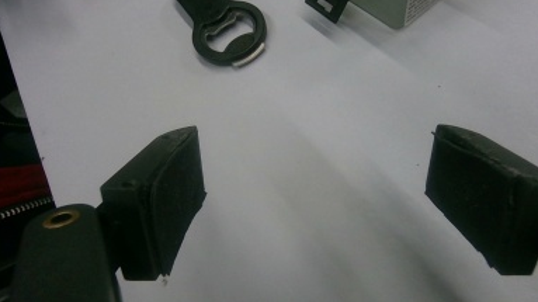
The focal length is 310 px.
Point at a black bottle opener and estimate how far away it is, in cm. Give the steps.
Position in the image: (214, 11)
Edges: (192, 32), (253, 5)
Apparent size = √((253 - 192)² + (32 - 5)²) = 67 px
Actual size ≈ 4.1 cm
Depth = focal length · actual size / apparent size = 310 · 4.1 / 67 = 19.0 cm
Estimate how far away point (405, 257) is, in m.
0.12
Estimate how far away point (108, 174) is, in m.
0.16
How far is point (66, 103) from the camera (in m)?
0.20
